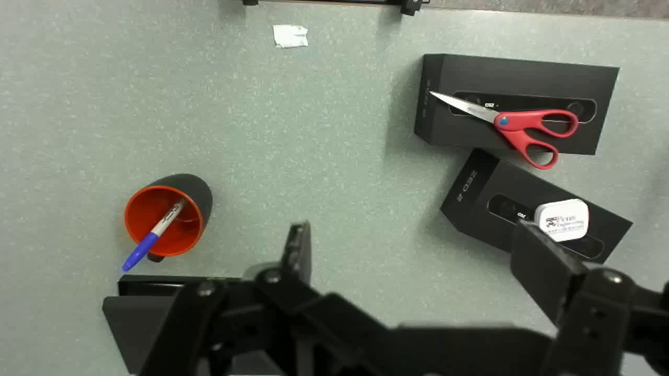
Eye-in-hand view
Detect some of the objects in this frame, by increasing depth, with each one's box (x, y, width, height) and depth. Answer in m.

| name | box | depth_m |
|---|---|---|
| black box | [414, 54, 205, 101] | 0.426 |
| red scissors | [430, 91, 149, 78] | 0.433 |
| blue marker | [122, 198, 65, 74] | 0.444 |
| black box | [441, 149, 191, 114] | 0.467 |
| white tape piece | [273, 25, 35, 23] | 0.469 |
| black and orange mug | [124, 173, 89, 89] | 0.481 |

